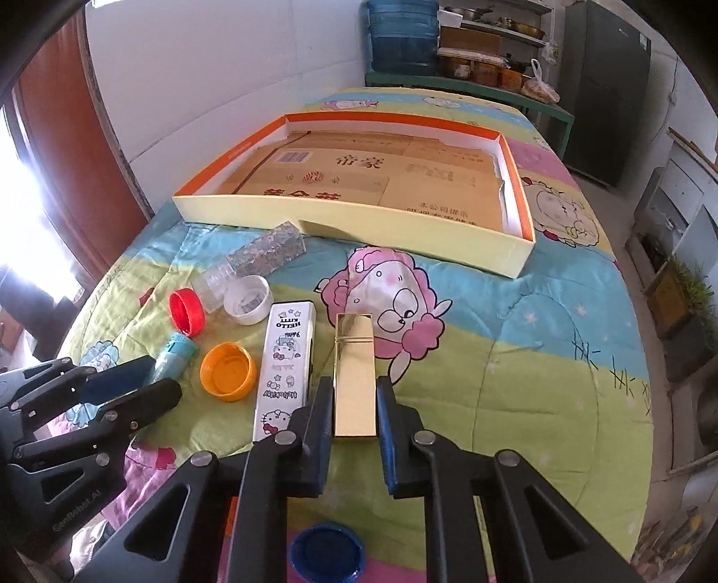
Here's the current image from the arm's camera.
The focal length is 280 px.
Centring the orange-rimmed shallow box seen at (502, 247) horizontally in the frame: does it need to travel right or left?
left
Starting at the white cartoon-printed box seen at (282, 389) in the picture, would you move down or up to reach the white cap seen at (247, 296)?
up
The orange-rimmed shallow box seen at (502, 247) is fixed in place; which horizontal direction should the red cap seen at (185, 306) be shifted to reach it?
right
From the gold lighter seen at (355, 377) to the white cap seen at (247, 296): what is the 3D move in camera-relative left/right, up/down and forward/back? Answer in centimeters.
left by 6.6 cm, up by 3.8 cm, forward by 4.4 cm
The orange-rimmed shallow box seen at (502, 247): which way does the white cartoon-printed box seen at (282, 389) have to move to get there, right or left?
right
